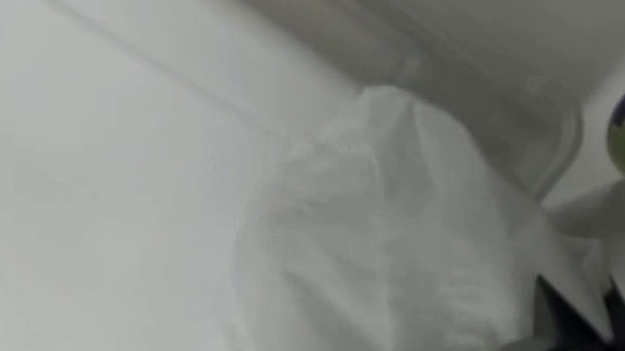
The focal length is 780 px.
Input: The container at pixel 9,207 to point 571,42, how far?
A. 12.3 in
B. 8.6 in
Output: B.
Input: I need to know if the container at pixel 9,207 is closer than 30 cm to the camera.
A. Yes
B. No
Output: A.
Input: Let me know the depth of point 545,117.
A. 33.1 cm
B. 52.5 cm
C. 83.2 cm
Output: A.
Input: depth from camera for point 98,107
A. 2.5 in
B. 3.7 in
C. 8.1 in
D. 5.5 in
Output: C.
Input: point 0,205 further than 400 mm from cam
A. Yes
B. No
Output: B.
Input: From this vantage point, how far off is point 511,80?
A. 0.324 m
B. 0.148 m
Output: A.
